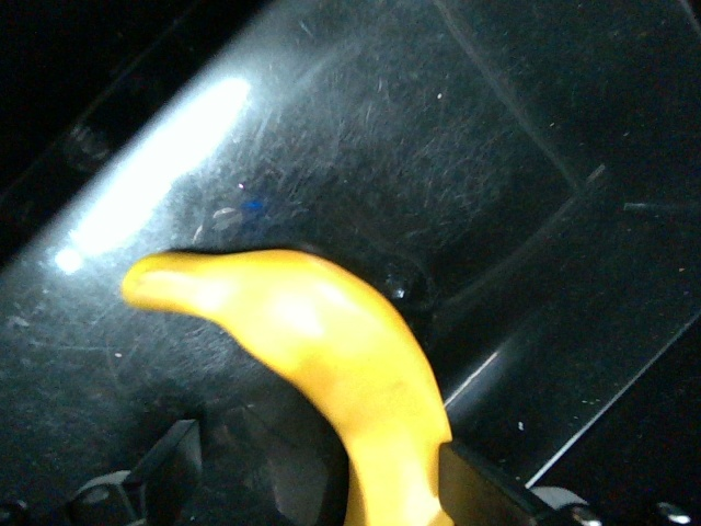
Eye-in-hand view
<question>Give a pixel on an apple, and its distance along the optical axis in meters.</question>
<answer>Can't see any apple</answer>
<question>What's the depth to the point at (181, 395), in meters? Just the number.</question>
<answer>0.147</answer>
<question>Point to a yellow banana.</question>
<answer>(330, 351)</answer>
